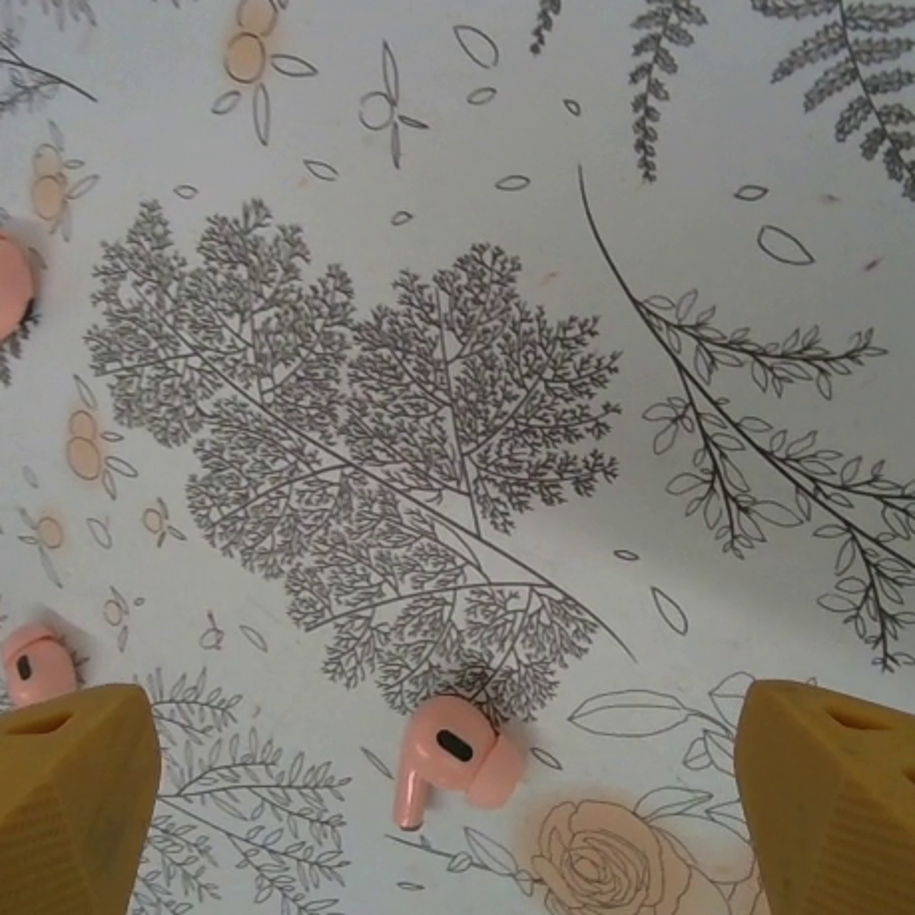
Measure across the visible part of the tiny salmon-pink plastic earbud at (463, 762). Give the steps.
Physical size ≈ 2.3 cm
Endpoints: (399, 762), (523, 762)
Apparent size = 523 − 399 = 124 px
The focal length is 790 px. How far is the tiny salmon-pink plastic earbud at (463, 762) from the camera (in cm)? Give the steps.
Distance = focal length × physical size / apparent size = 790 × 2.3 / 124 = 14.7 cm
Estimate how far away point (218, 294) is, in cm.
16.0
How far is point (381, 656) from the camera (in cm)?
15.5
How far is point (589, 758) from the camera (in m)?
0.139
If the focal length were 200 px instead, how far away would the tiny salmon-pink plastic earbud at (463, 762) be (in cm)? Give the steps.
Distance = focal length × physical size / apparent size = 200 × 2.3 / 124 = 3.7 cm
